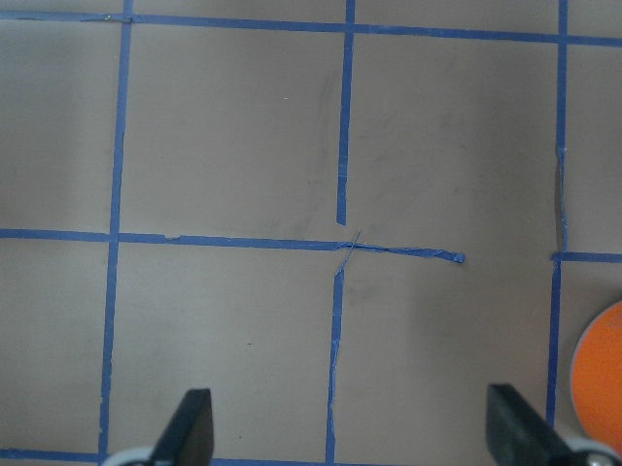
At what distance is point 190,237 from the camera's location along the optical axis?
0.484m

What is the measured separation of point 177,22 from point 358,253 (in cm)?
31.8

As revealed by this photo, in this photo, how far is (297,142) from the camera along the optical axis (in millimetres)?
488

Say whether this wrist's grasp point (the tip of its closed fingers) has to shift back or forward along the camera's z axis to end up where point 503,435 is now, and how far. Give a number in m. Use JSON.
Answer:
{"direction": "back", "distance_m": 0.028}

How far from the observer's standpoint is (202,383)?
48.1 centimetres

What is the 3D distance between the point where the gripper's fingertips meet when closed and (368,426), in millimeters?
357

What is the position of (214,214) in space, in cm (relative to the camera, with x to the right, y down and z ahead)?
(-10.5, -2.2, 48.6)

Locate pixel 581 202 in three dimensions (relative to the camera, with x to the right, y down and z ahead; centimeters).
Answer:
(29.3, -3.5, 49.0)

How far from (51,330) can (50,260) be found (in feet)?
0.245

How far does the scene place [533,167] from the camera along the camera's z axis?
1.608 feet

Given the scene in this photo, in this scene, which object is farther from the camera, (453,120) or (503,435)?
(453,120)

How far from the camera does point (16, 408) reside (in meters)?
0.478

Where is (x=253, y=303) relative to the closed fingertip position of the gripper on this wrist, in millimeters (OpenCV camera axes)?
(-76, 16, 323)

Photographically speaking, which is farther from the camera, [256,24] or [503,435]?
[256,24]

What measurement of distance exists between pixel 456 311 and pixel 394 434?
148 millimetres

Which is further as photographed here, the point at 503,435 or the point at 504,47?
the point at 504,47

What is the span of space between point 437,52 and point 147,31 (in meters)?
0.317

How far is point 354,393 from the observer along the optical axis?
1.582 feet

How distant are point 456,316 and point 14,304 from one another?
474 millimetres

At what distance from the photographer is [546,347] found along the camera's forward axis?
0.486 metres

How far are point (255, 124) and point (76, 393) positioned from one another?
0.346 m

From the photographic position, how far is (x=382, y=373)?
483 mm

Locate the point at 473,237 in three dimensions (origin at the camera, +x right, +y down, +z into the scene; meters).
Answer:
(0.175, 0.003, 0.488)

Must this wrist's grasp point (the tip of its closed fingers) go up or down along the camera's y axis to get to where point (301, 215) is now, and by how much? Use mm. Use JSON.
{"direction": "up", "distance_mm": 79}

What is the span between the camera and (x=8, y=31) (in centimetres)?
48.7
